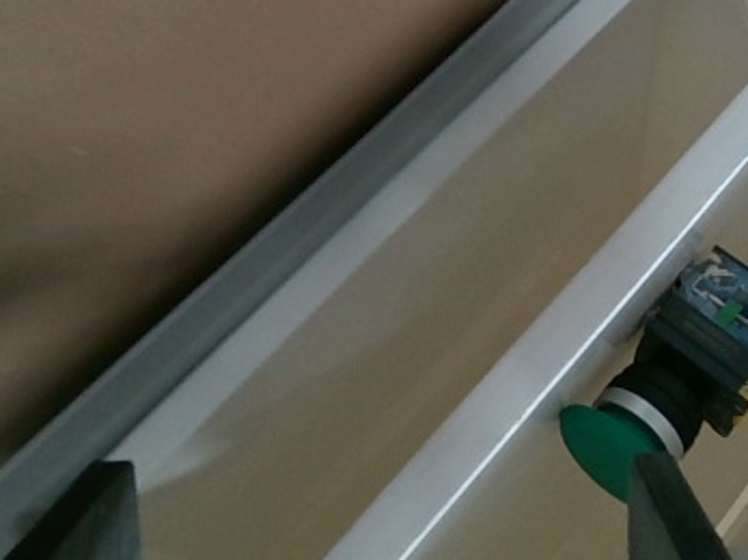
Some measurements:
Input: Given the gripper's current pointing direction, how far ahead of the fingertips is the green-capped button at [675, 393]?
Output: 6.7 cm
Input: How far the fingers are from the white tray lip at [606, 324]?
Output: 5.6 cm
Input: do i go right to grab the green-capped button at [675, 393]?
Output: yes
